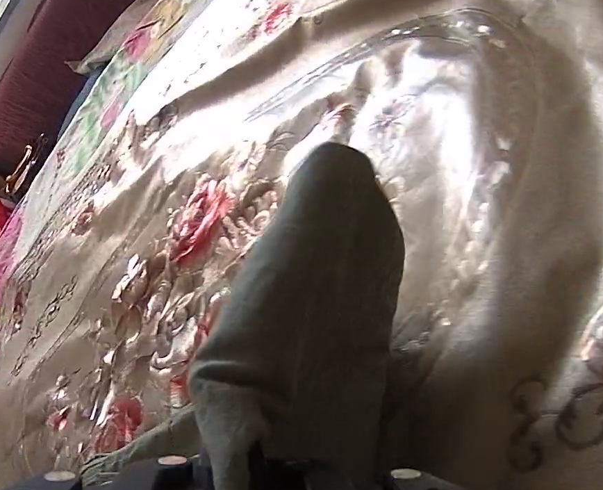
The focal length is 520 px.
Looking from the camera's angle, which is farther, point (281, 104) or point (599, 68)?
point (281, 104)

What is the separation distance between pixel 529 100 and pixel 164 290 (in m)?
0.361

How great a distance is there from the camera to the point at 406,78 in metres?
0.353

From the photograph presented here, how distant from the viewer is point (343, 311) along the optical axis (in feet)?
0.431

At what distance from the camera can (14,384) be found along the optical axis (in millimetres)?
669

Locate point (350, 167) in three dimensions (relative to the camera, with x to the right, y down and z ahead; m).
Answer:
(0.013, -0.021, 0.139)

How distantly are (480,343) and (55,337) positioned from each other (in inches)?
23.64

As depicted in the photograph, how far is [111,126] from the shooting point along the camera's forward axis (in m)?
0.903

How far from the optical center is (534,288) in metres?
0.216

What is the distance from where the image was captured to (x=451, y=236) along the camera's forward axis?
10.54 inches

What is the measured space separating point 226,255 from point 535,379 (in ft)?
0.933

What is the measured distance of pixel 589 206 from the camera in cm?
21.4

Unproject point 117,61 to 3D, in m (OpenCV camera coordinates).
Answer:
(-0.418, -0.447, 1.121)

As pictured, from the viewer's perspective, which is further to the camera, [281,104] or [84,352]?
[84,352]

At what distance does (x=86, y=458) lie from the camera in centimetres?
43.0

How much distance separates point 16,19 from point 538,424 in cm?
248.6

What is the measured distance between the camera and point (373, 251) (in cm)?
13.8

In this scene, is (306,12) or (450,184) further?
(306,12)

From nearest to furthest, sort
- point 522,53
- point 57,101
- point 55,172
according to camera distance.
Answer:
1. point 522,53
2. point 55,172
3. point 57,101

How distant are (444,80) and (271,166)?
170 mm

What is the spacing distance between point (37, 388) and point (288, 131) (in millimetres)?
471

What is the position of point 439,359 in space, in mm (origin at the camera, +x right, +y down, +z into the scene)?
(67, 53, 239)

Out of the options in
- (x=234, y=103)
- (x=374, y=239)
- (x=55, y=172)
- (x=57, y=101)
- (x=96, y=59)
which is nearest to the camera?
(x=374, y=239)
